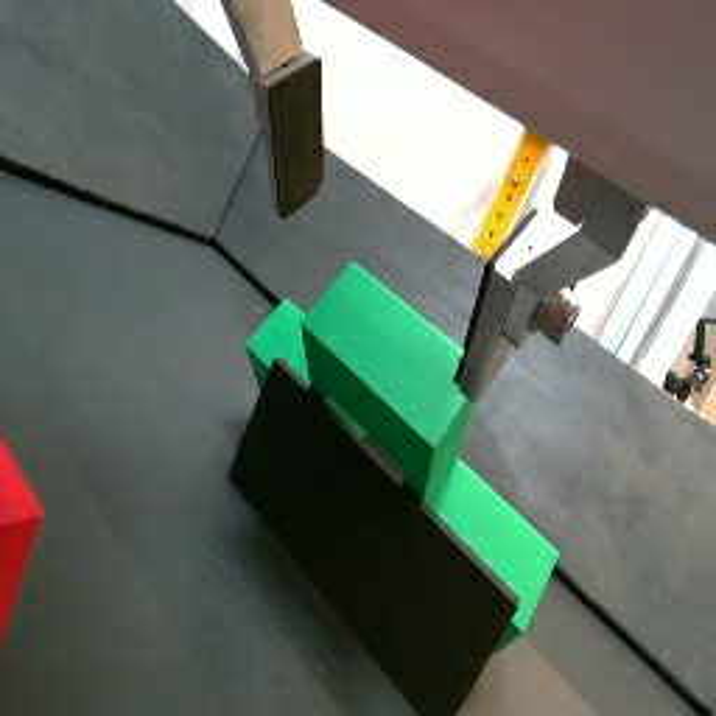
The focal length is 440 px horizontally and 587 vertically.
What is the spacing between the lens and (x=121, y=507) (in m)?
0.15

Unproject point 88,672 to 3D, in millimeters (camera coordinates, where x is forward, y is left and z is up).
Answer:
(109, 66, -59)

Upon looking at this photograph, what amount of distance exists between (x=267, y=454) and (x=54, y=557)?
0.276ft

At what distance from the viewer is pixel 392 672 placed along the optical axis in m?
0.17

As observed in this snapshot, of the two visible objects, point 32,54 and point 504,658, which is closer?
point 504,658

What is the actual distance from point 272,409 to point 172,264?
0.791 ft

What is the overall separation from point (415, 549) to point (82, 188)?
0.36m

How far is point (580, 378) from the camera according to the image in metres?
0.43

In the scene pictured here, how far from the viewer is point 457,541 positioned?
0.16 m

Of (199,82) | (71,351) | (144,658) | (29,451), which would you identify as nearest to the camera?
(144,658)

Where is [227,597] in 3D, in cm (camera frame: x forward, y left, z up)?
(15.1, 4.2, -6.1)

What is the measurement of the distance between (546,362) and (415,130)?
0.36 meters

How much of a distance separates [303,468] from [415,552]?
2.07 inches

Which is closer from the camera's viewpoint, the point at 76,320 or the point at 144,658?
the point at 144,658

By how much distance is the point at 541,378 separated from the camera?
0.43m

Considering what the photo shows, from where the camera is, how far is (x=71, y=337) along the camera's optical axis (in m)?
0.21

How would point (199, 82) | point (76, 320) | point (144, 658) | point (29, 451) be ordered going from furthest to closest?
point (199, 82), point (76, 320), point (29, 451), point (144, 658)

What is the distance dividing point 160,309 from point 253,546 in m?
0.17

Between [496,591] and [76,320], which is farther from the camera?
[76,320]

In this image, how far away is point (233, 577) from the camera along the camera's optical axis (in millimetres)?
159

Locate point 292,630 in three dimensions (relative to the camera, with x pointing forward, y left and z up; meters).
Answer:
(0.156, 0.021, -0.073)

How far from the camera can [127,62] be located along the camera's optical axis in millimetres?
418

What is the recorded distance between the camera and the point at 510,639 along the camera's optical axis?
175mm
